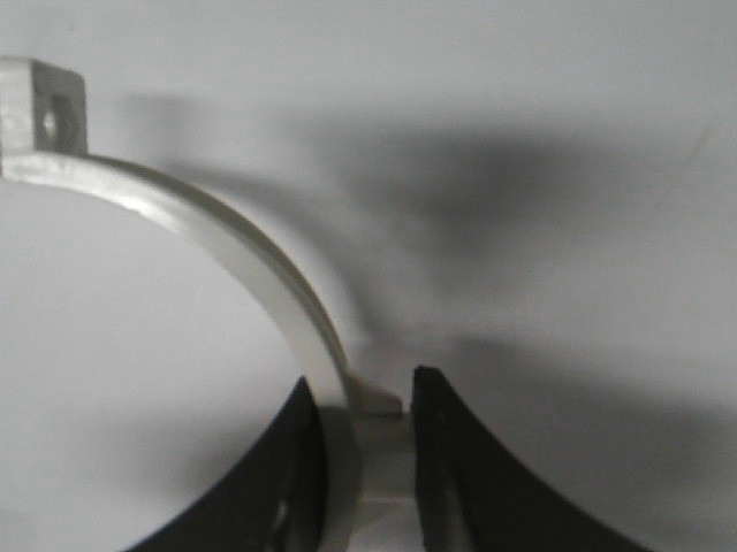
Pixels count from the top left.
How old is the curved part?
Can't tell from the photo.

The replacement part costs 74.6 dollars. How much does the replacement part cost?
The replacement part costs 74.6 dollars.

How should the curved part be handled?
Grip it gently to avoid bending it.

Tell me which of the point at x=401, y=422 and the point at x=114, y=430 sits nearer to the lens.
The point at x=401, y=422.

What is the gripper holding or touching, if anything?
The dark gripper fingers appear to be holding a pale curved part by its rim.

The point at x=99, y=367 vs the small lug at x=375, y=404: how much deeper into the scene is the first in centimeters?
4.5 cm.

